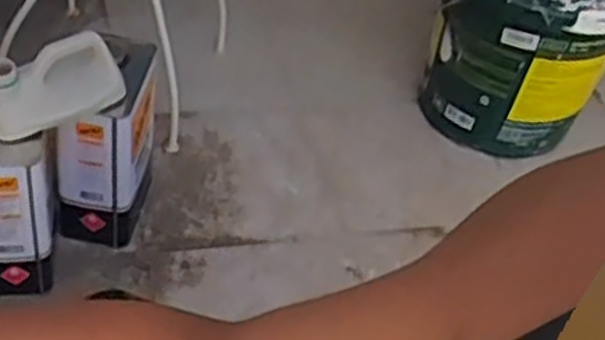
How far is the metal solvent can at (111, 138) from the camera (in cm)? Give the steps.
Endpoints: (118, 36), (92, 243)
True span ≈ 29.0 cm
Span in pixels = √((118 - 92)² + (243 - 36)²) = 209 px
Focal length ≈ 850 px
Depth = focal length × true span / span in pixels = 850 × 29.0 / 209 = 117.9 cm
